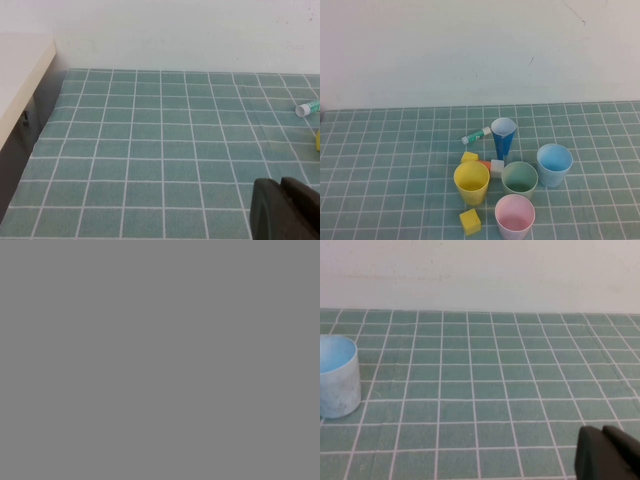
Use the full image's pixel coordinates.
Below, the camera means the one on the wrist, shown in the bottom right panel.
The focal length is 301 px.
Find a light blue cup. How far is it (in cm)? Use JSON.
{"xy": [337, 377], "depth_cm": 33.1}
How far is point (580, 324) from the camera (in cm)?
58.6
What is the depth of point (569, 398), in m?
0.434
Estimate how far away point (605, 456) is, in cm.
8.8
